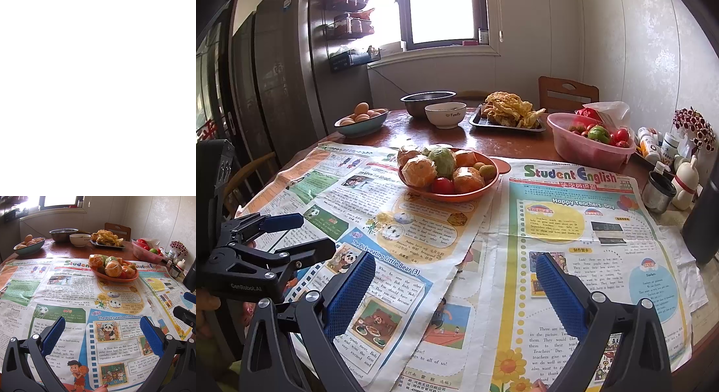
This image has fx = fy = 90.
**Estimate the camera's range to the newspaper near column 72, row 292.
A. 20.3 cm B. 9.9 cm C. 4.8 cm**
A

**distance from camera to the spot at column 145, row 349?
A. 6.0 cm B. 13.1 cm**
B

**Please report the distance between the lens and the spot at column 53, row 231.
A. 23.5 cm B. 46.7 cm**
B

**Tell me the distance between the camera and the spot at column 166, row 333.
A. 7.1 cm B. 15.6 cm C. 75.1 cm D. 34.2 cm**
B

**Find the depth of the spot at column 111, row 332.
A. 62.0 cm B. 15.2 cm C. 30.7 cm D. 125.4 cm**
B

**Which one is closer to the lens, the spot at column 24, row 315 or the spot at column 149, row 305, in this image?
A. the spot at column 149, row 305 B. the spot at column 24, row 315**
B

